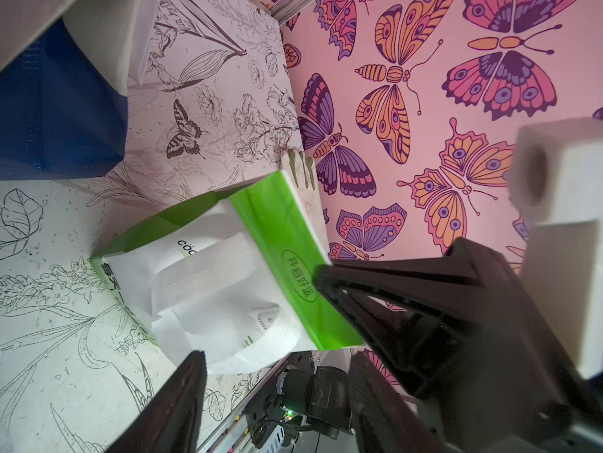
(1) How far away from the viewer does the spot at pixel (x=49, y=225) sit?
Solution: 23.0 centimeters
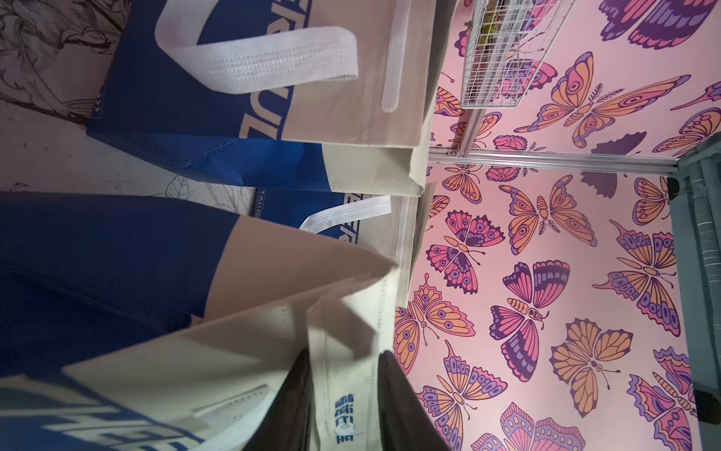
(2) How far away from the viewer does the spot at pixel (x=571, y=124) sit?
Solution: 63.8 centimeters
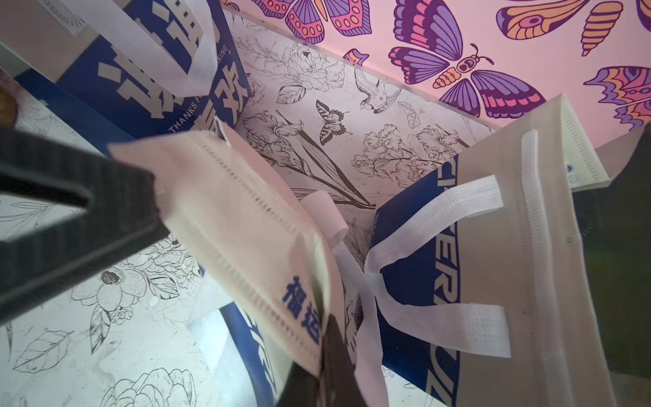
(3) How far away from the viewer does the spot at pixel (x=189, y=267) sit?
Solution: 32.7 centimeters
